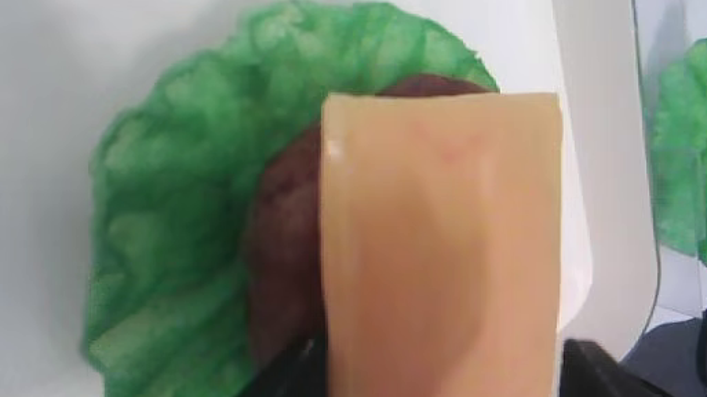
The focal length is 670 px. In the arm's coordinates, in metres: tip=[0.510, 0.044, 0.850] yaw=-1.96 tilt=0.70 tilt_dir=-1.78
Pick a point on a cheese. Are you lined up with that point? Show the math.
Cheese: at (441, 254)
Spot straight below the gripper: (415, 346)
Error right in the image ≈ 0.008 m
Error up in the image ≈ 0.016 m
Image right, in the arm's axes = (cos(yaw), sin(yaw)) = (cos(-1.96), sin(-1.96)) = (-0.379, -0.925)
Image up, in the arm's axes = (-sin(yaw), cos(yaw)) = (0.925, -0.379)
Move = error right * image right + error up * image up = 0.008 * (-0.379, -0.925) + 0.016 * (0.925, -0.379) = (0.012, -0.013) m
Target = tip + move = (0.510, 0.044) + (0.012, -0.013) = (0.522, 0.031) m
Distance to move = sqrt(0.012^2 + (-0.013)^2) = 0.018 m
Lined up (within 0.02 m)? 0.018 < 0.02, so yes
